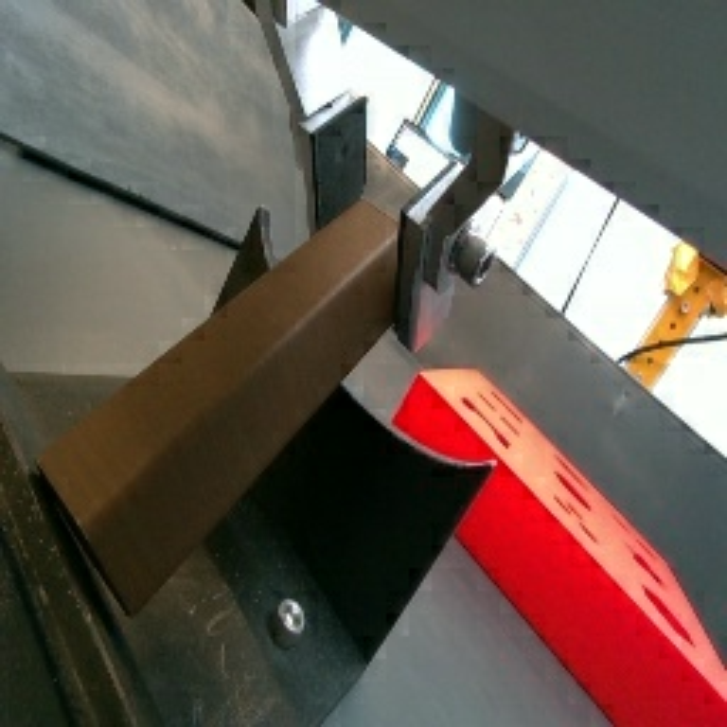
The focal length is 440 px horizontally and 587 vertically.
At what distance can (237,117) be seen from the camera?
431 millimetres

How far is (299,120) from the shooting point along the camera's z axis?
0.129 m

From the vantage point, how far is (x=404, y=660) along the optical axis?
0.177m

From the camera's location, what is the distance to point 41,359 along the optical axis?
16.2cm

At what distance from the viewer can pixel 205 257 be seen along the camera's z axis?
347 mm

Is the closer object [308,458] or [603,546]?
[308,458]

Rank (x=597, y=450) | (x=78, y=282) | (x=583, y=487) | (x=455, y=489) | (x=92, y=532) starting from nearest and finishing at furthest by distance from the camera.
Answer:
(x=92, y=532) < (x=455, y=489) < (x=78, y=282) < (x=583, y=487) < (x=597, y=450)

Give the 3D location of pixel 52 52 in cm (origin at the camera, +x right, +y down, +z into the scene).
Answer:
(-19.2, -14.8, 27.8)

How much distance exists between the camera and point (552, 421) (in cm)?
52.1

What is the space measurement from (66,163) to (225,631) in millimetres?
261

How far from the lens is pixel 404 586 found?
14.7 cm

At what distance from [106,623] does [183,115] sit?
345 mm

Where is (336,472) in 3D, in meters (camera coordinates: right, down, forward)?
(-0.007, 0.029, 0.158)

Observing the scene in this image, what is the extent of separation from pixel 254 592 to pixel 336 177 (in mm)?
103

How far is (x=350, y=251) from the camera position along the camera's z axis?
12.8 centimetres

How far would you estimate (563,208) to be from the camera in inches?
73.93

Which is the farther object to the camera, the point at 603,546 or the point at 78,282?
the point at 603,546

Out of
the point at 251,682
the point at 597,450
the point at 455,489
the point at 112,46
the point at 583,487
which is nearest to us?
the point at 251,682

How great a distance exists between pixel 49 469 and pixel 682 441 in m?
0.568

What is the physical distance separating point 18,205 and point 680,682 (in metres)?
0.396

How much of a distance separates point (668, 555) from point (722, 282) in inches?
9.85

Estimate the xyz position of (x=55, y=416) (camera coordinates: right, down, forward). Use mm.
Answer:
(-95, 12, 138)

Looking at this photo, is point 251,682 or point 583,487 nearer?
point 251,682
